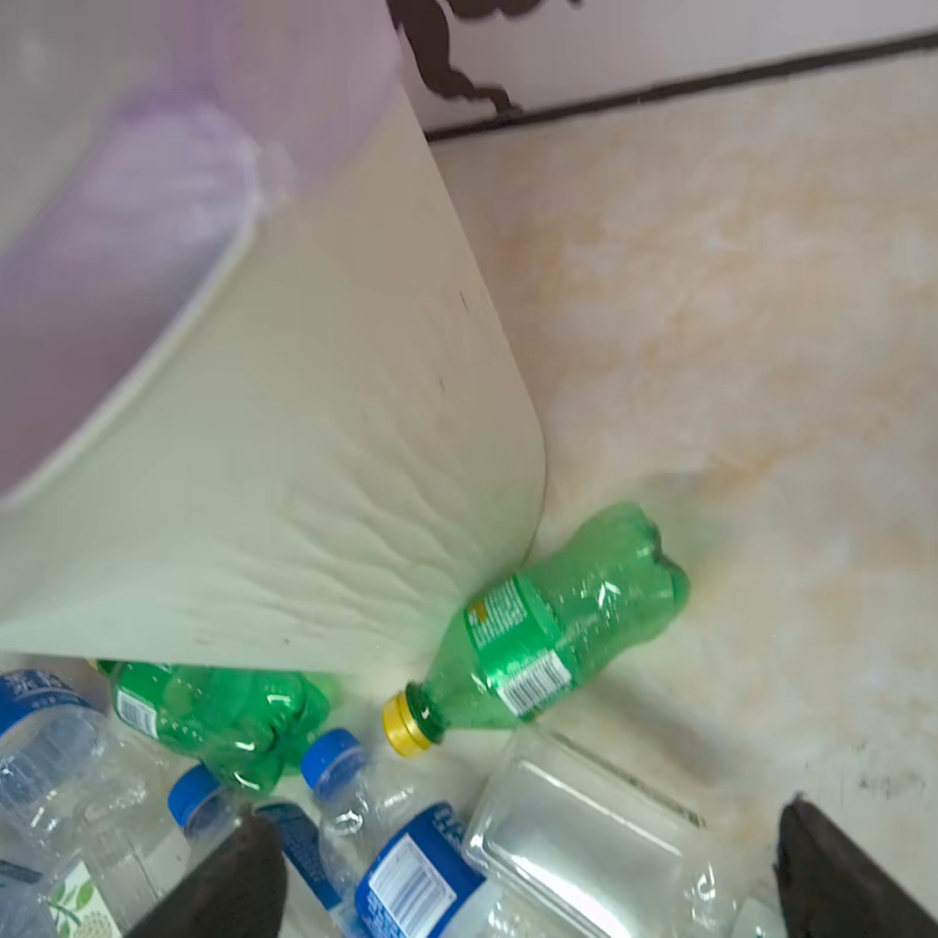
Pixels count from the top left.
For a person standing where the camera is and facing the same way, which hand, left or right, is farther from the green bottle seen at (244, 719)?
right
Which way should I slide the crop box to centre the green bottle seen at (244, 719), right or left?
left
